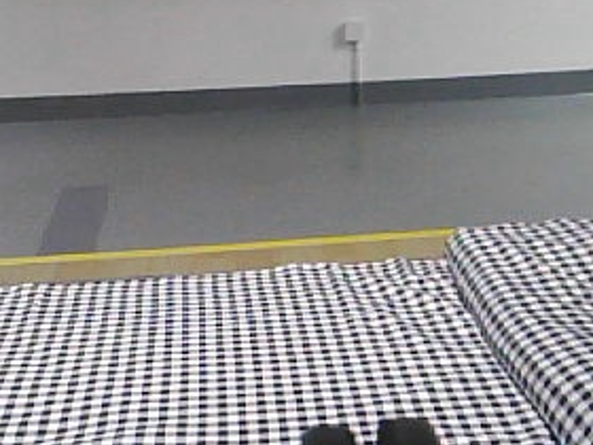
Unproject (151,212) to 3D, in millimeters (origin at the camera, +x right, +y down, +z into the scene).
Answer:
(-461, -30, 3391)

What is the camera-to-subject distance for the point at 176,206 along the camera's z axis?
345.1 cm

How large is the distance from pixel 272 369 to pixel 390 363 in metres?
0.14

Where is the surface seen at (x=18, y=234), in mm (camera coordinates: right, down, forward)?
(-847, 37, 3278)

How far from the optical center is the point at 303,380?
1170 millimetres

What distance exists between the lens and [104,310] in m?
1.39

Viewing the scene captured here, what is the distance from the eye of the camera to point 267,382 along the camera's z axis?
1169 mm

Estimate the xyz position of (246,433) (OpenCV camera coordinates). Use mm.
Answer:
(-50, 214, 1066)

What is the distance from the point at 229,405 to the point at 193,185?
2591mm

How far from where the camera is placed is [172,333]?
1310mm

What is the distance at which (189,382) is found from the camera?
1177 millimetres

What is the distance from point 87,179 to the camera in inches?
149.49

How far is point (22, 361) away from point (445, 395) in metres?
0.50

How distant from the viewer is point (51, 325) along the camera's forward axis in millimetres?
1361

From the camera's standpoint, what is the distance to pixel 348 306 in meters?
1.36

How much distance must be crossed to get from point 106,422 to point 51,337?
24.3 centimetres
